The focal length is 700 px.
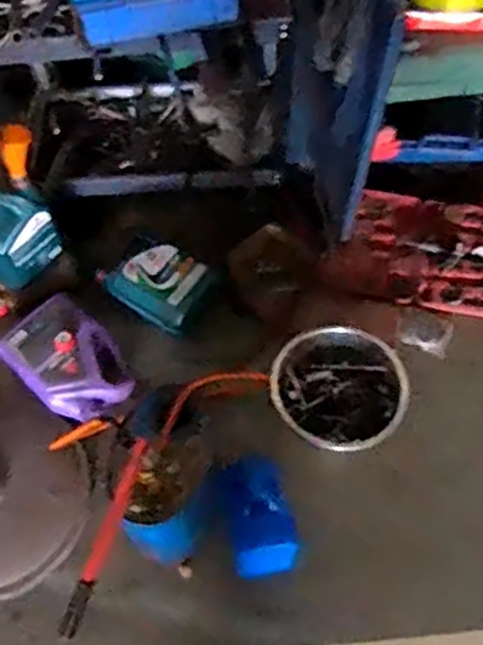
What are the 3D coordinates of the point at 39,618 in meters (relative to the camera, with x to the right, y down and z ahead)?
(-0.384, 0.560, 1.332)

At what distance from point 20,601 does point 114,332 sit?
0.658 meters

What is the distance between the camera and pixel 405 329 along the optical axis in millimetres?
1636

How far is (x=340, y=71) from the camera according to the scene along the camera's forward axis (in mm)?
1269

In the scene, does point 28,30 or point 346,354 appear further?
point 346,354

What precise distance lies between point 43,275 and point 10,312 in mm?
124

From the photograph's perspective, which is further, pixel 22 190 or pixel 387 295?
pixel 387 295

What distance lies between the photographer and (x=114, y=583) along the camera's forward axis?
1350 millimetres

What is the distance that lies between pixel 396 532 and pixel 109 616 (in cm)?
57.1

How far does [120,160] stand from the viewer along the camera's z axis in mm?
1819

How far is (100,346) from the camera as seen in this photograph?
149.6 centimetres

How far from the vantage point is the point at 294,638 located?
1350mm

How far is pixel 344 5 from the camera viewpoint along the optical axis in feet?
3.928

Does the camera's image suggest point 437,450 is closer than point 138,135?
Yes

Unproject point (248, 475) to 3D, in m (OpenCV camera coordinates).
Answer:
(0.010, 0.269, 1.254)

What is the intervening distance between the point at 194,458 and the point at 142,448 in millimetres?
203

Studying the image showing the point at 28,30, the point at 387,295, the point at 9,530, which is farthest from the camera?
the point at 387,295

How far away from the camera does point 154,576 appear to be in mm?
1357

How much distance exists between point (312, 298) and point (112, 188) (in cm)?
56.7

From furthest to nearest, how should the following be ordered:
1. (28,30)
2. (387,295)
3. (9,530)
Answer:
(387,295), (9,530), (28,30)

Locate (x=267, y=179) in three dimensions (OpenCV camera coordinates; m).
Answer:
(0.066, -0.369, 1.793)

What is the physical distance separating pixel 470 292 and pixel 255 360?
52.7 cm

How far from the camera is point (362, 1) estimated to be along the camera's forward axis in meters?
1.158
